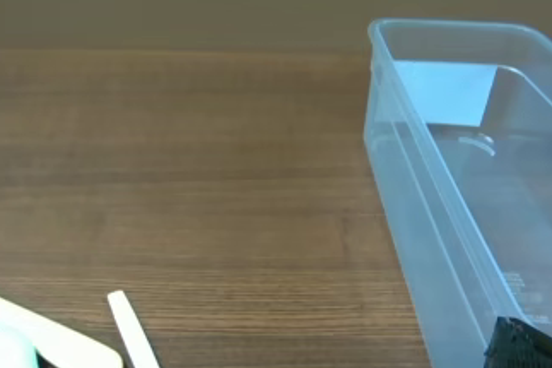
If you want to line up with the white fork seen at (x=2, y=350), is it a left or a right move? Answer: Looks like left.
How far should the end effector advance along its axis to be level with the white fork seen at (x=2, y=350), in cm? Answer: Roughly 12.7 centimeters ahead of the tips.
